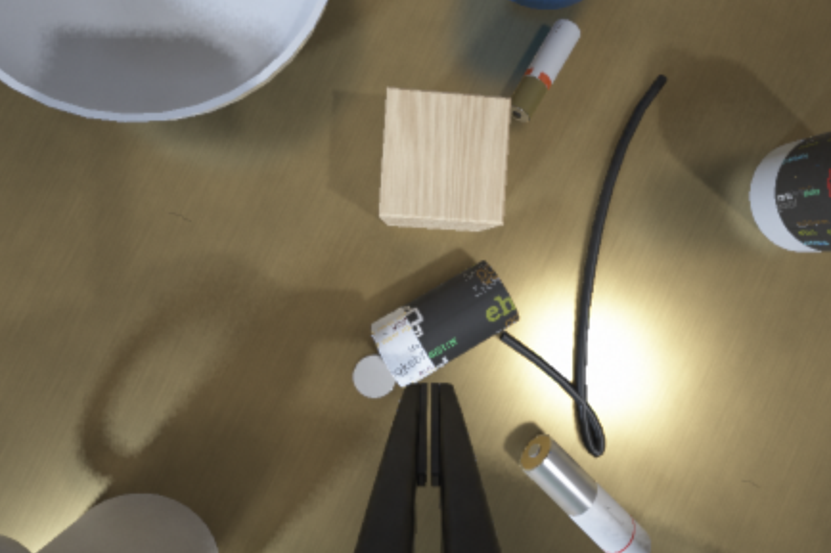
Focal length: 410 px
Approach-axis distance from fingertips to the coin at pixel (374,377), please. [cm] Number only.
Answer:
5.5
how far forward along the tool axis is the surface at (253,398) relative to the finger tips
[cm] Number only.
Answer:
5.0
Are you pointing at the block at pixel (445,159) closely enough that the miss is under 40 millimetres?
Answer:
nope
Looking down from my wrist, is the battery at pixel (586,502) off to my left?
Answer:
nope
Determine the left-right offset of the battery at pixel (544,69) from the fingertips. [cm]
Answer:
right by 5.6
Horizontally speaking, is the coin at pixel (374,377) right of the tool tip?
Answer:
nope
